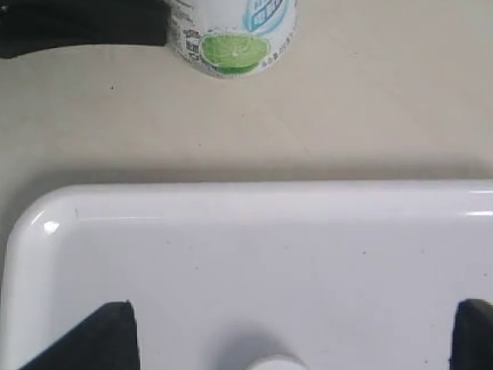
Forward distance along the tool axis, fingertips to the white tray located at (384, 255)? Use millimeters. 143
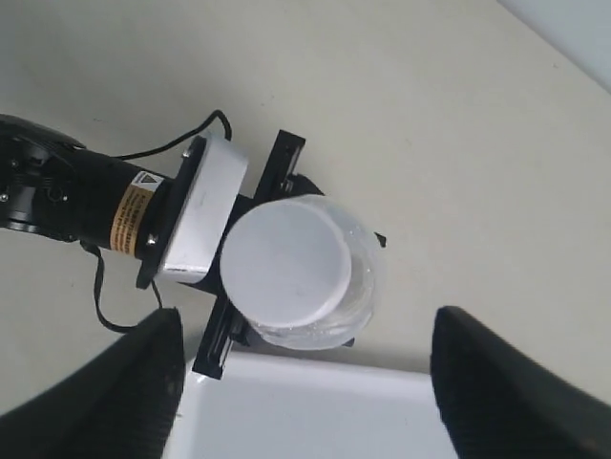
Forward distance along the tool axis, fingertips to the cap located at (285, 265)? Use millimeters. 25
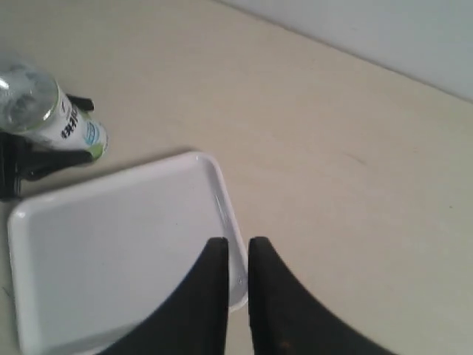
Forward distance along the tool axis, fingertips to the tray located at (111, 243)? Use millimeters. 273
